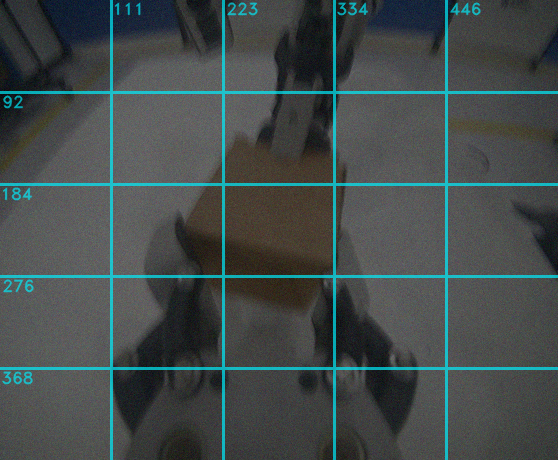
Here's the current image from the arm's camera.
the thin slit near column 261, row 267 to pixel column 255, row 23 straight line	3.096 m
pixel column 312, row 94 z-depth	0.120 m
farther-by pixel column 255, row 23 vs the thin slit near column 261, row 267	2.035 m
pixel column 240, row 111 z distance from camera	0.328 m
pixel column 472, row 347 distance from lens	0.147 m
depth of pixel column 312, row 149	0.164 m
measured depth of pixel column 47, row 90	1.623 m
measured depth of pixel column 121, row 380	0.065 m
